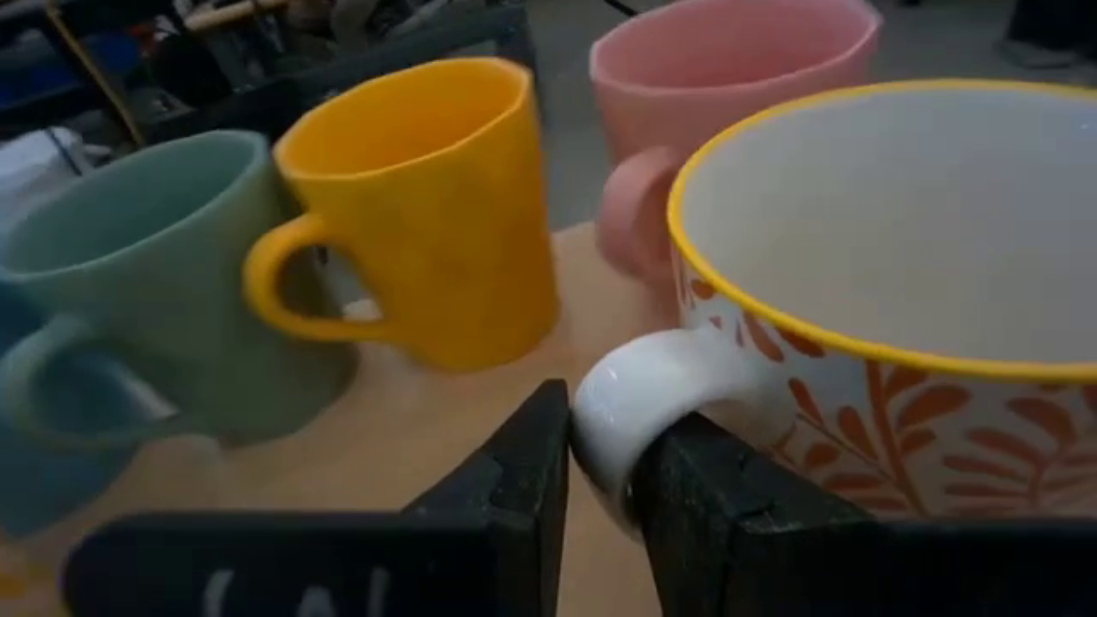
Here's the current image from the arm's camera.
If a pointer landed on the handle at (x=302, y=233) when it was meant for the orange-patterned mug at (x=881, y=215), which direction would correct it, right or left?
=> Right.
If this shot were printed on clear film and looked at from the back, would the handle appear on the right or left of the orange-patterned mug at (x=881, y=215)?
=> Right.
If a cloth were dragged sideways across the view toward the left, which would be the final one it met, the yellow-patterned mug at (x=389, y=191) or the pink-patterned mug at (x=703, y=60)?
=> The yellow-patterned mug.
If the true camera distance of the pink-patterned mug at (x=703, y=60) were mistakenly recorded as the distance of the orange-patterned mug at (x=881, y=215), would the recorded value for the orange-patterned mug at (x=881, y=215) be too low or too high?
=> Too high.
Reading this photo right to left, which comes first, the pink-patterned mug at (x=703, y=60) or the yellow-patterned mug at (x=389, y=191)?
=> The pink-patterned mug.
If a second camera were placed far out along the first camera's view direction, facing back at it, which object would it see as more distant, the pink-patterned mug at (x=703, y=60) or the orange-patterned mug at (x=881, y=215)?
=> The orange-patterned mug.
